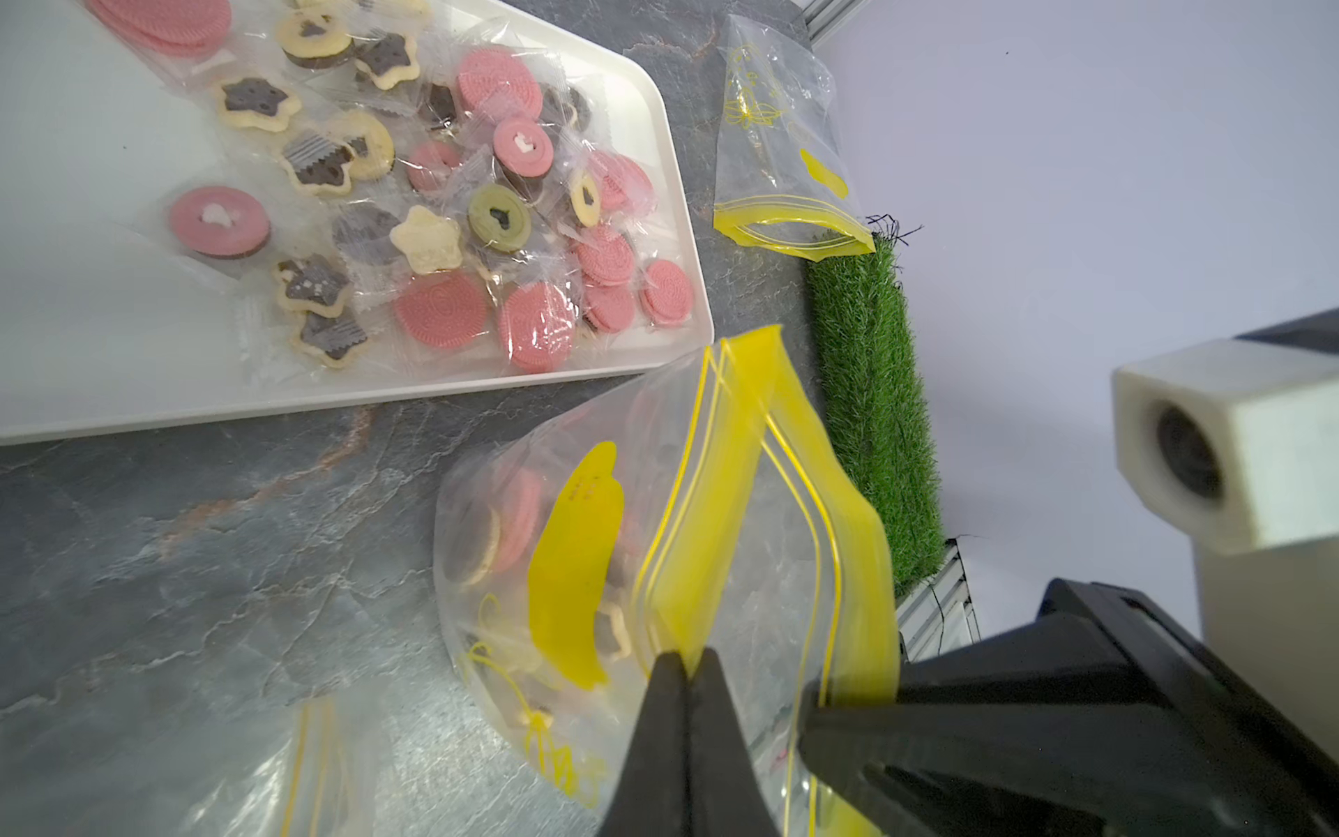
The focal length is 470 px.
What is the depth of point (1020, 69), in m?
0.536
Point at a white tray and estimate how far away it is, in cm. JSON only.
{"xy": [118, 335], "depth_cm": 17.6}
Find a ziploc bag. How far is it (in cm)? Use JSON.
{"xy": [783, 181], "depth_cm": 41.9}
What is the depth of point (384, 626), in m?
0.218
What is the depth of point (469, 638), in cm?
22.0
